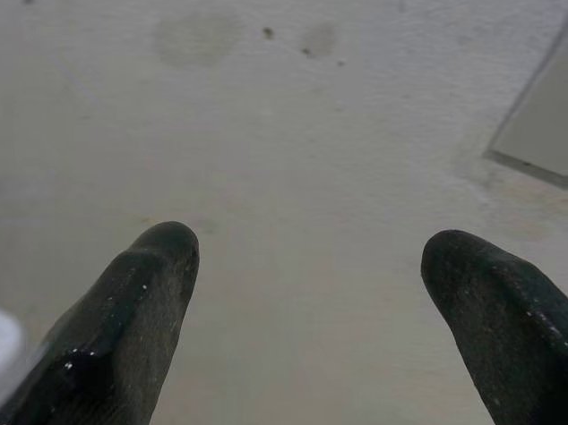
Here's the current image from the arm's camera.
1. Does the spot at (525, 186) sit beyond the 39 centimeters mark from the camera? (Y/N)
N
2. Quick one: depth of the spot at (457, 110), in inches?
10.0
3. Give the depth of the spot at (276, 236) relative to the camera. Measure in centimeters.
33.3
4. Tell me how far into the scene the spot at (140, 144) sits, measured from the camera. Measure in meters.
0.345
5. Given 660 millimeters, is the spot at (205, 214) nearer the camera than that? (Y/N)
Y
